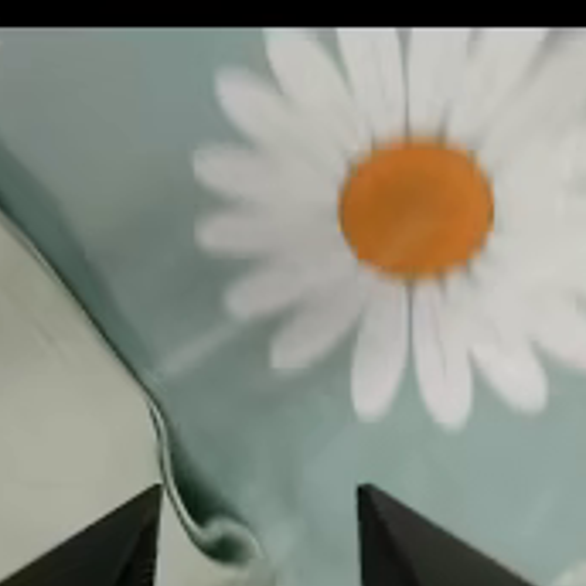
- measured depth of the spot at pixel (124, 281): 240 millimeters.
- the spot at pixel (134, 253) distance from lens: 236 millimeters.
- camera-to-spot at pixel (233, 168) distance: 220 millimeters.
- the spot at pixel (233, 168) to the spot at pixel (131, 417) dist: 88 millimeters.
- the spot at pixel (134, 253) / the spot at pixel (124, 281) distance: 10 millimeters.
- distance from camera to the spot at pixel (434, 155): 205 millimeters.
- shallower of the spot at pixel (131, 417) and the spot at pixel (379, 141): The spot at pixel (379, 141).
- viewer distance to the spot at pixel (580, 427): 215 millimeters.
